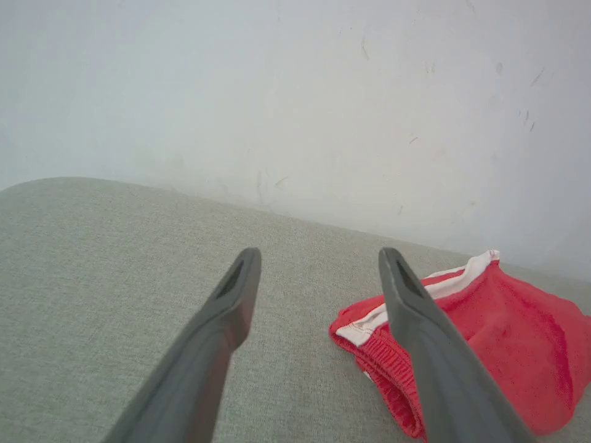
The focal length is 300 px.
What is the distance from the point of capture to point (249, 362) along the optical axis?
0.737ft

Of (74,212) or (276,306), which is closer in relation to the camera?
(276,306)

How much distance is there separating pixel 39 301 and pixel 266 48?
1.365 ft

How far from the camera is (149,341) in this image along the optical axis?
0.236 m

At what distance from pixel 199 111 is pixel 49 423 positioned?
45.1cm

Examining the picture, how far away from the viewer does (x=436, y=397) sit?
59 mm

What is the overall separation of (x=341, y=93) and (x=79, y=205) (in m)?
0.387

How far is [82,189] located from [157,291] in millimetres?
226

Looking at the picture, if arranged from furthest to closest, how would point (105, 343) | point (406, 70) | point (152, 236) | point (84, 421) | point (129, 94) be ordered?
point (129, 94) > point (406, 70) > point (152, 236) > point (105, 343) > point (84, 421)

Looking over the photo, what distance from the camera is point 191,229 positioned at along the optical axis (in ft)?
1.220

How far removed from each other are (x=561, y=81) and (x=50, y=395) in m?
0.702

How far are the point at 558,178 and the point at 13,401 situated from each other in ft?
2.461

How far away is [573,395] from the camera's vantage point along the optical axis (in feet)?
0.712

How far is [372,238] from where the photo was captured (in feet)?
1.413

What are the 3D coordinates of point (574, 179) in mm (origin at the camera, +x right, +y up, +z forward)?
(515, 80, 493)

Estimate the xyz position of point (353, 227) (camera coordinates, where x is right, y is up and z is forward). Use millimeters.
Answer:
(114, -12, 590)

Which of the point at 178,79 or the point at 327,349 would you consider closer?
the point at 327,349

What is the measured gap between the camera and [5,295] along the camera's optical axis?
25.3cm

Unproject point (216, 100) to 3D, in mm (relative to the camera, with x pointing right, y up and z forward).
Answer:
(-125, 194, 508)

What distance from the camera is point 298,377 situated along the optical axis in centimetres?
21.8

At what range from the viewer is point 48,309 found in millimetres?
248

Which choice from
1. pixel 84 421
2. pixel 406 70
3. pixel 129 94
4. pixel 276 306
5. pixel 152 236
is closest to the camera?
pixel 84 421
